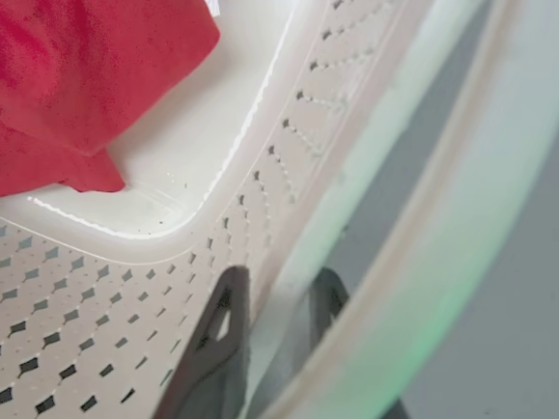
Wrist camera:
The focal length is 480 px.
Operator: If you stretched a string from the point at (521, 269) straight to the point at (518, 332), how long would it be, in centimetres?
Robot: Approx. 5.4cm.
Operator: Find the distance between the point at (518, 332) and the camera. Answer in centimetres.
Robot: Approx. 39.2cm.
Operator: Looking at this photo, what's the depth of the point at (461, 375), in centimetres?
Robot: Approx. 39.2cm.
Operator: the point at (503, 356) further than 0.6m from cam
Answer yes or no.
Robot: No.
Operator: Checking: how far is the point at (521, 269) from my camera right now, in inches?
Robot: Approx. 15.3in.
